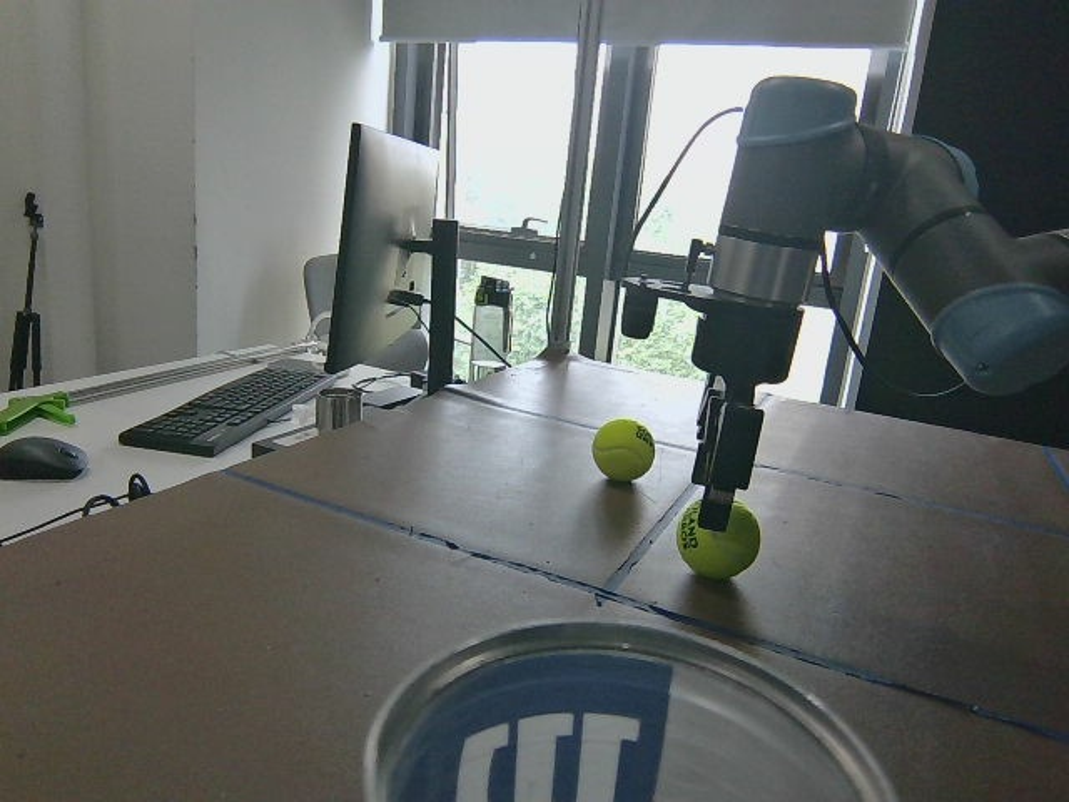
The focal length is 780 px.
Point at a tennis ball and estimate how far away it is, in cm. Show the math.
Position in the image: (622, 446)
Endpoints: (623, 418), (623, 480)
Span in pixels = 480 - 418 = 62 px
Actual span: about 6.4 cm
Depth = focal length * actual span / span in pixels = 780 * 6.4 / 62 = 80.5 cm
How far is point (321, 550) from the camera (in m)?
0.616
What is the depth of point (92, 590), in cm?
52.8
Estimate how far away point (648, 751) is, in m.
0.427
